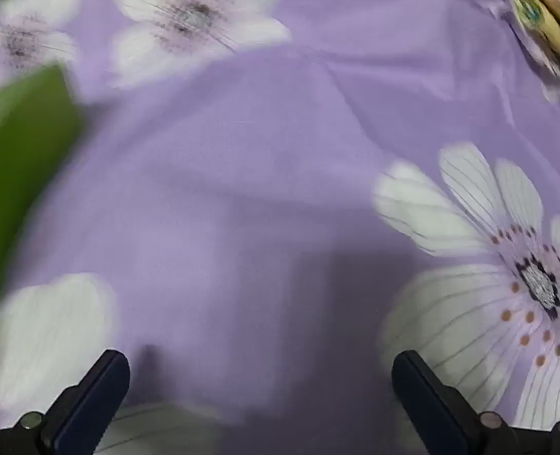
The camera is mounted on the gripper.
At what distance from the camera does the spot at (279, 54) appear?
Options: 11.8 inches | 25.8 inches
11.8 inches
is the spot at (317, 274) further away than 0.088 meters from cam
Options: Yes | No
Yes
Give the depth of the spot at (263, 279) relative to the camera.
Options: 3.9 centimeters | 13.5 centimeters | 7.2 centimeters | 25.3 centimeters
13.5 centimeters
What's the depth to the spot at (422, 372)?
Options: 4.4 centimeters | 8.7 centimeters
8.7 centimeters
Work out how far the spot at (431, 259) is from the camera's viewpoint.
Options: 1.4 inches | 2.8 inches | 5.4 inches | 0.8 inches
5.4 inches
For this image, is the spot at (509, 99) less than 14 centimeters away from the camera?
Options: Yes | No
No
